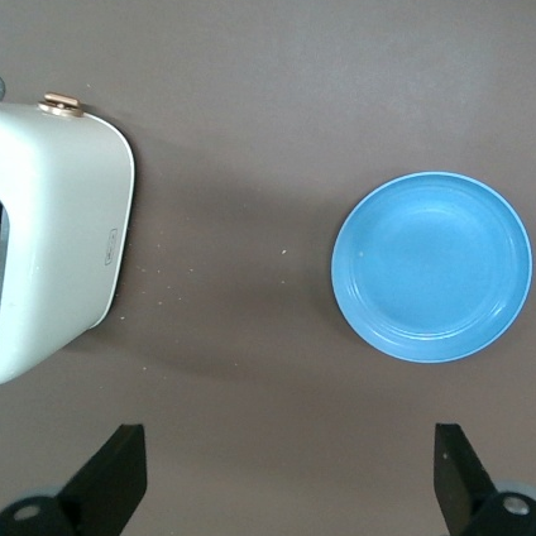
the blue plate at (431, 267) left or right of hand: right
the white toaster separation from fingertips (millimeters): 299
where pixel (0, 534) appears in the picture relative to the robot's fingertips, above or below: below
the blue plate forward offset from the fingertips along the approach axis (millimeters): 346
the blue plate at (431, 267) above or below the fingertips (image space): above
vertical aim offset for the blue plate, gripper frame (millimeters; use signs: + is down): -13
